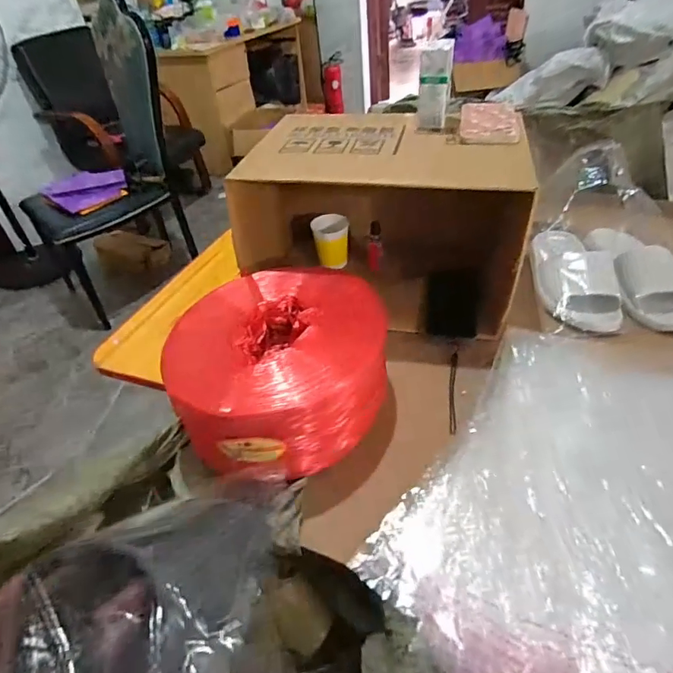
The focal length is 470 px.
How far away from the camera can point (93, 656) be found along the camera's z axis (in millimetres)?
399

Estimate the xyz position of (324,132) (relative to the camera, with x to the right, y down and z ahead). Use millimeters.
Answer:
(-19, -335, 770)

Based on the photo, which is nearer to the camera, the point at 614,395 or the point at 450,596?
the point at 450,596

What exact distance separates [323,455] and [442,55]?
1.923 ft

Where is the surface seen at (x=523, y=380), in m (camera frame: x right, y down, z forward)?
(0.236, 0.056, 0.592)

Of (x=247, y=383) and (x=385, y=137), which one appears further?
(x=385, y=137)

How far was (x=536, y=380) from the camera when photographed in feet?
1.944

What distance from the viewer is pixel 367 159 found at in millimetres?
660

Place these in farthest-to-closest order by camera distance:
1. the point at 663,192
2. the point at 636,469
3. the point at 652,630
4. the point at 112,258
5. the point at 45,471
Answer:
the point at 112,258 > the point at 45,471 > the point at 663,192 > the point at 636,469 > the point at 652,630

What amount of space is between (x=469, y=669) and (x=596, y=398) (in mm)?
352

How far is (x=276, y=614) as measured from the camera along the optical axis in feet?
1.894

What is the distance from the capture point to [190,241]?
89.91 inches

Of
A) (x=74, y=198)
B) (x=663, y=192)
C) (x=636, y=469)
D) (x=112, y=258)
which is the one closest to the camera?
(x=636, y=469)

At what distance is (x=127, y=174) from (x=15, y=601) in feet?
6.938

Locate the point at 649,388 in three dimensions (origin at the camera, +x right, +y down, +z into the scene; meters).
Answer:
(0.392, 0.065, 0.588)

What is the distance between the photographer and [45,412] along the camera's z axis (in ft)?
5.830

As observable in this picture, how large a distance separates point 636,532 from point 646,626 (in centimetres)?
8.9

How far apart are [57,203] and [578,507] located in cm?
216.1

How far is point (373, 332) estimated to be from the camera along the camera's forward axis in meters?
0.587

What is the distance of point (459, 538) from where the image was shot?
44.5cm

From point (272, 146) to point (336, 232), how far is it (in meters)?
0.203

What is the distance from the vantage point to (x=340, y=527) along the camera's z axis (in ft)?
2.524

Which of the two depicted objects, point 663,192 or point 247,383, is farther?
point 663,192
